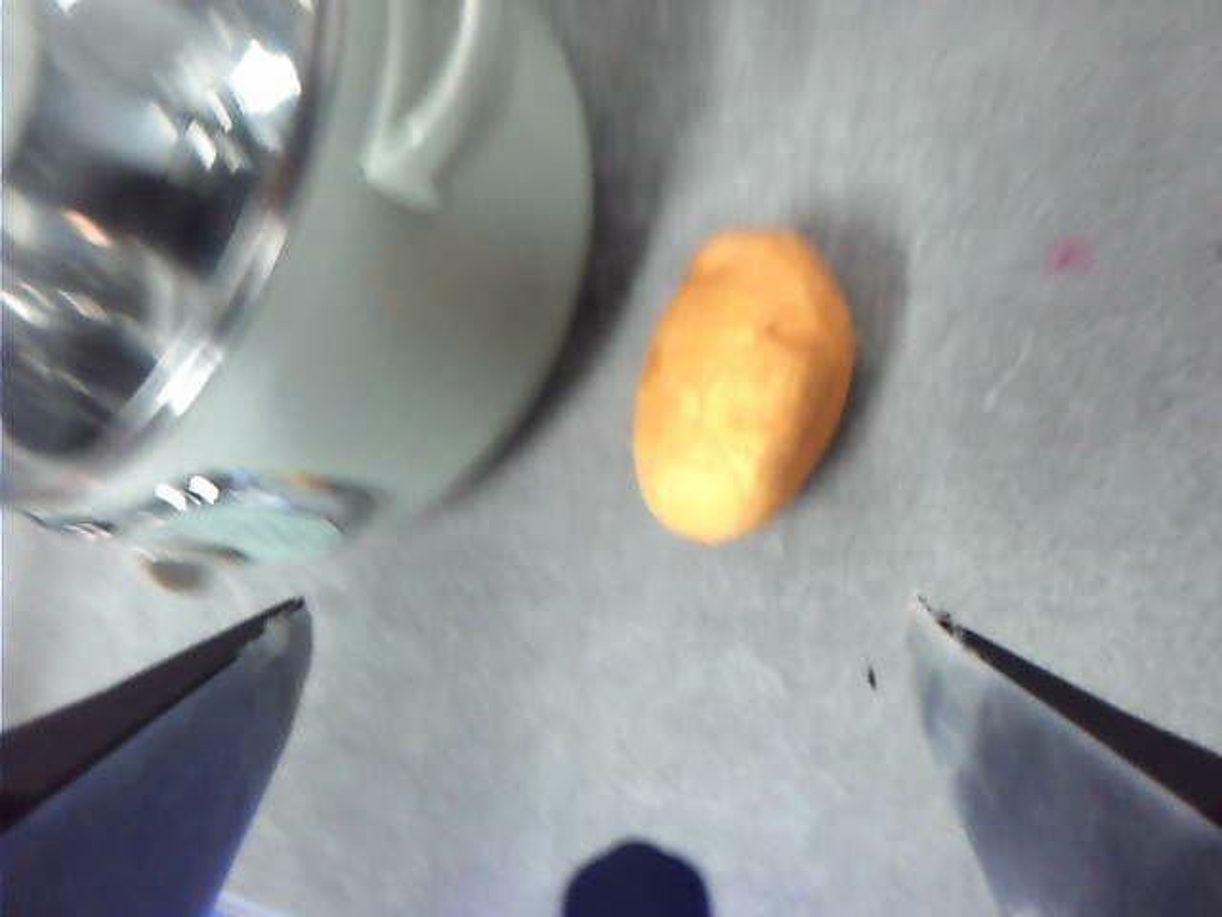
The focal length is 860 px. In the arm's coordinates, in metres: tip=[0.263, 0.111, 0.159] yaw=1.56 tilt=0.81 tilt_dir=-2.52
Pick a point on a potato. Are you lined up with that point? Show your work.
Potato: pixel (743, 381)
Spot straight below the gripper: (885, 654)
Gap right in the picture ≈ -0.018 m
Gap up in the picture ≈ 0.070 m
Picture right, in the arm's axes = (cos(yaw), sin(yaw)) = (cos(1.56), sin(1.56)) = (0.011, 1.000)
Picture up, in the arm's axes = (-sin(yaw), cos(yaw)) = (-1.000, 0.011)
Move = gap right × picture right + gap up × picture up = -0.018 × (0.011, 1.000) + 0.070 × (-1.000, 0.011) = (-0.070, -0.017) m
Target = tip + move = (0.263, 0.111) + (-0.070, -0.017) = (0.193, 0.094) m
Distance to move = √((-0.070)² + (-0.017)²) = 0.072 m
Lined up (within 0.02 m)? 0.072 ≥ 0.02, so no
